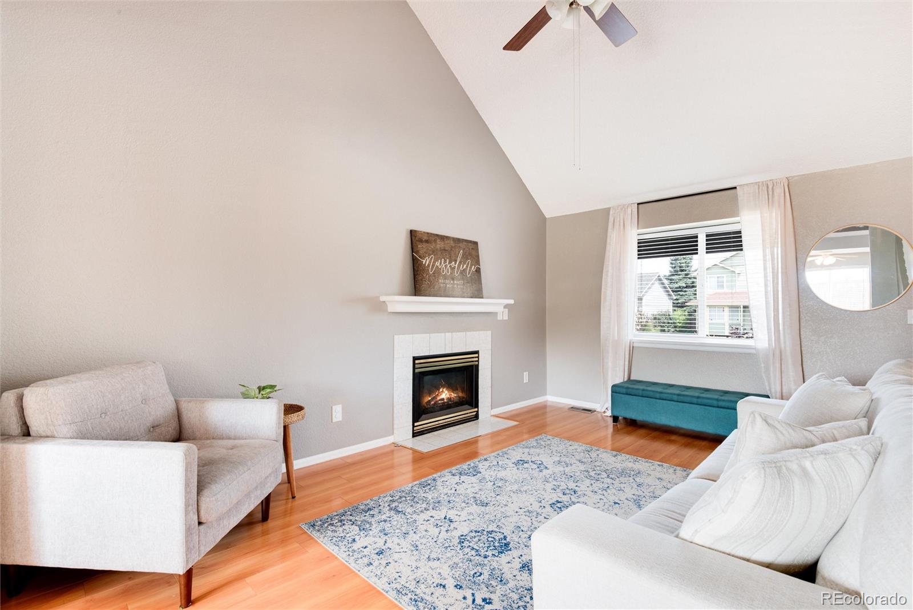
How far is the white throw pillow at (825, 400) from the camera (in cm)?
181.2
